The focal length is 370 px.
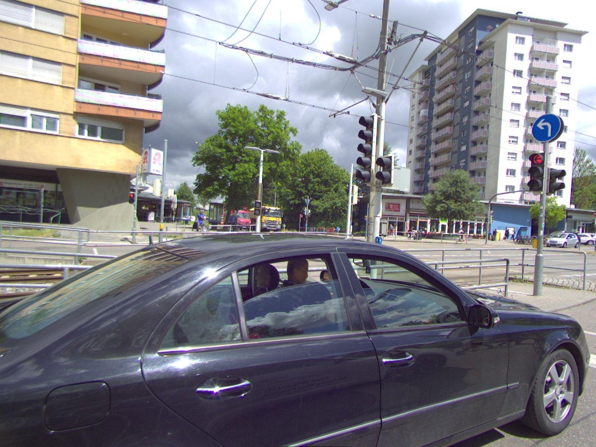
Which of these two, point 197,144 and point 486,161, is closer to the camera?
point 197,144

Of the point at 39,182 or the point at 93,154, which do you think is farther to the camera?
the point at 39,182

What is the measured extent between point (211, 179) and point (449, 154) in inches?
2371

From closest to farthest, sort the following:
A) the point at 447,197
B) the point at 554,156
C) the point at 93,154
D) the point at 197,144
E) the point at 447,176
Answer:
the point at 93,154, the point at 197,144, the point at 447,197, the point at 447,176, the point at 554,156

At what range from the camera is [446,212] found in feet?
160

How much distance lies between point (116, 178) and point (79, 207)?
2759mm

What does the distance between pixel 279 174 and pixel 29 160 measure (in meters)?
18.6

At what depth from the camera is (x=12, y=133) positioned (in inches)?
833

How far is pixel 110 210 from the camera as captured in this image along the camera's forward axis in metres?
24.1

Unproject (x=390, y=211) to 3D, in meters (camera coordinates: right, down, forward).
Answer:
(14.87, -1.93, 58.43)

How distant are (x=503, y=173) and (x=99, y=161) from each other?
6242cm

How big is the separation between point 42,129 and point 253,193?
15504 millimetres

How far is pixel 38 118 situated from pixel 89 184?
4.38m

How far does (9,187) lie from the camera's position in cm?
2431

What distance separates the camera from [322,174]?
62.8 meters

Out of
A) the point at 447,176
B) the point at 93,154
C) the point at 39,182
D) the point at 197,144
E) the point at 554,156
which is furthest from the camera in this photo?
the point at 554,156

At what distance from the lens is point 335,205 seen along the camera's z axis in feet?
194

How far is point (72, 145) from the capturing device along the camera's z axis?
22.3 metres

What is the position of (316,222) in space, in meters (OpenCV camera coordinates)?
(3.14, -0.11, 60.20)

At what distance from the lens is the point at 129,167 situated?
2359 centimetres

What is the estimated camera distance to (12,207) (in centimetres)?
2439

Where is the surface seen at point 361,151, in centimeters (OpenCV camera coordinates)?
(132, -143, 754)
